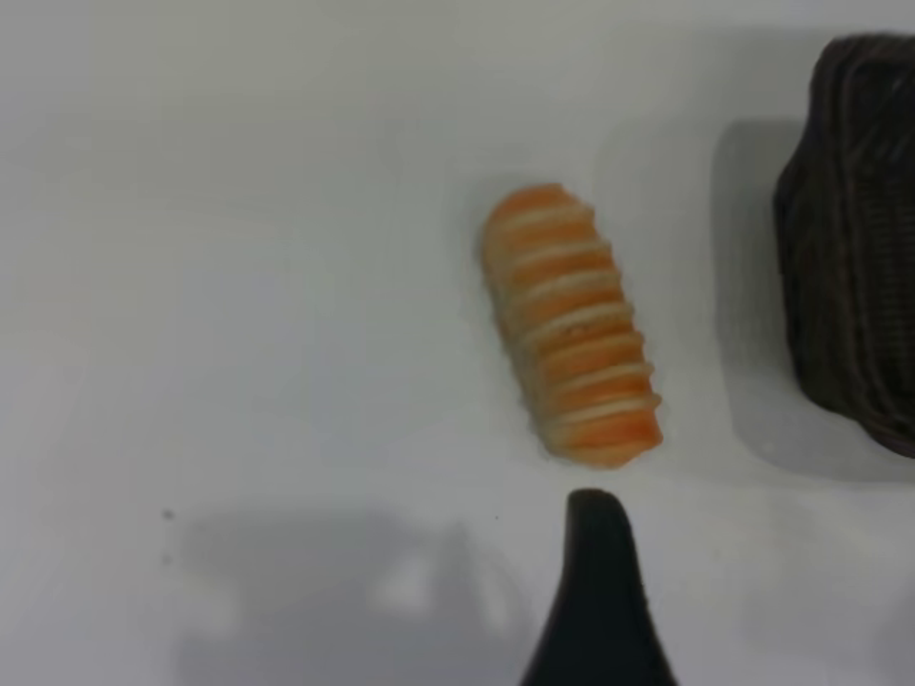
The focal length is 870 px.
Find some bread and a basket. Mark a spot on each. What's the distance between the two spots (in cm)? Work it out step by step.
Bread: pixel (574, 343), depth ~ 41.0 cm
Basket: pixel (857, 243), depth ~ 37.8 cm
Offset in the image plane ~ 12.4 cm
Depth offset = 41.0 - 37.8 = 3.2 cm
Distance = sqrt(offset in the image plane**2 + depth offset**2) = sqrt(12.4**2 + 3.2**2) = 12.8 cm
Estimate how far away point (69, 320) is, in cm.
42.3
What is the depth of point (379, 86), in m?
0.475
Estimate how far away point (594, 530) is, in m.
0.111
